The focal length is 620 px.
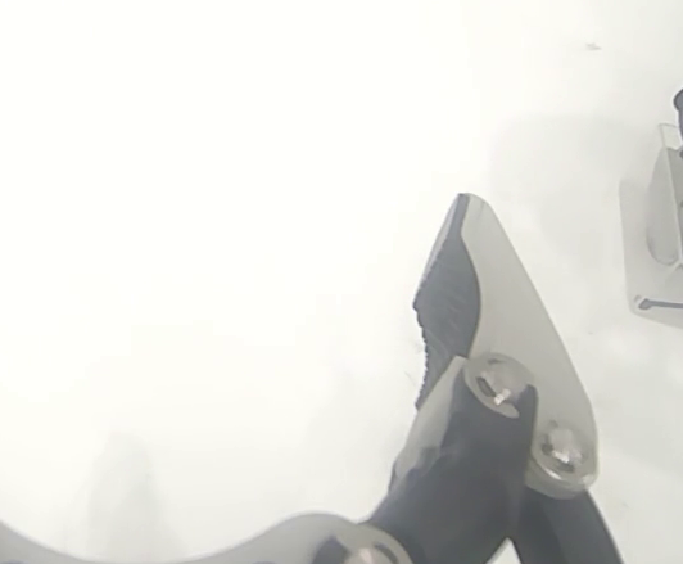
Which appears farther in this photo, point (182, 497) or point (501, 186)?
point (501, 186)

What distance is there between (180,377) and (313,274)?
0.290 ft

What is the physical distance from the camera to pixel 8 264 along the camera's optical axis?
300 millimetres

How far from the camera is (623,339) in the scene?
342mm

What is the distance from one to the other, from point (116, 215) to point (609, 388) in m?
0.251

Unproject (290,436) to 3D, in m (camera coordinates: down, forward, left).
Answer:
(0.066, 0.283, 0.022)

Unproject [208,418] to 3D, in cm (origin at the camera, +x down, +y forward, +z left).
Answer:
(6.0, 27.9, 5.7)

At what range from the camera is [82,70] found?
39.1 centimetres

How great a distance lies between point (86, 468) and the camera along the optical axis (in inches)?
10.08

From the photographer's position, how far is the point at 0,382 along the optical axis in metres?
0.266

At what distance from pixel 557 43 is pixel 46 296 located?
1.278 feet

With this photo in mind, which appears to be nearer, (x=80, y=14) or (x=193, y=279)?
(x=193, y=279)

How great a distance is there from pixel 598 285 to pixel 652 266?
3.4 centimetres

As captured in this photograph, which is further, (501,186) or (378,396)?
(501,186)

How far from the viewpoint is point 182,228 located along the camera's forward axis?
0.333 metres

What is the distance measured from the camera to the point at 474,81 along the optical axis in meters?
0.435

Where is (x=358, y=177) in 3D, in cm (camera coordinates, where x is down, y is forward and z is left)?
(-6.0, 37.3, -1.1)

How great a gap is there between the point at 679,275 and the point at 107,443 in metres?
0.296

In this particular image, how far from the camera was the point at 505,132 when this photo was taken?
41.1 cm

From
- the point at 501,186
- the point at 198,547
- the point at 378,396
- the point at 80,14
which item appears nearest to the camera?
the point at 198,547

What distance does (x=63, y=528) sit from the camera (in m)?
0.242

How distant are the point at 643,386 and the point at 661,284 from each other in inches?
2.43

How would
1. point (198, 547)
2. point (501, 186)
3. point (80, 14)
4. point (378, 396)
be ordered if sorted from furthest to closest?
point (80, 14)
point (501, 186)
point (378, 396)
point (198, 547)
